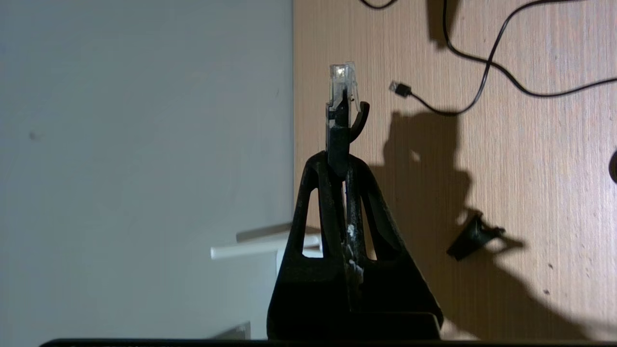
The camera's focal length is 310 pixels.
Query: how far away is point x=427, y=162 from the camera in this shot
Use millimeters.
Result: Looks like 402 mm.
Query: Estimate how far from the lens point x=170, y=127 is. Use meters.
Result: Looks like 0.433 m.
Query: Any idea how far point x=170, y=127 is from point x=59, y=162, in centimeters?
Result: They're about 13.5 cm apart.
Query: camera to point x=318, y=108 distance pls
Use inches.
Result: I'd say 21.1 in.
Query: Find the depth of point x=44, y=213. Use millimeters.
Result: Roughly 329 mm.
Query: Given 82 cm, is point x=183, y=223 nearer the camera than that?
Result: Yes.
